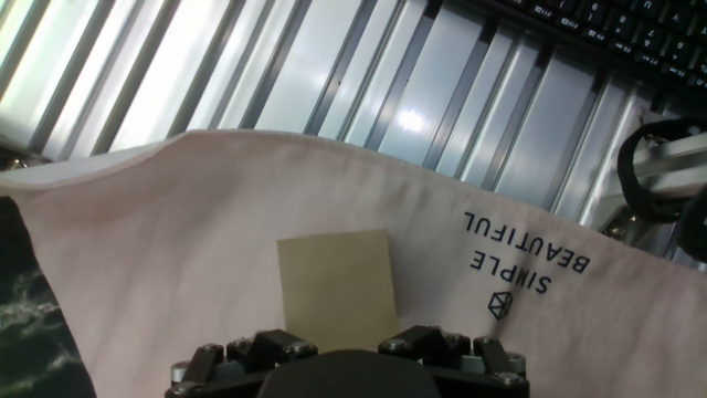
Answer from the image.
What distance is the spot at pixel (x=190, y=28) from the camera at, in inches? 13.1 inches
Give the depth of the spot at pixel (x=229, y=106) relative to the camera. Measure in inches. 12.9 inches
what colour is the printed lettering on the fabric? black
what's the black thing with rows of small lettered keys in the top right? a keyboard
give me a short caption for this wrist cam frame Gripper over a square object on printed cloth
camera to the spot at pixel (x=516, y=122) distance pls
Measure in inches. 12.9 inches
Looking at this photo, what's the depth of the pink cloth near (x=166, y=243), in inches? 12.5 inches
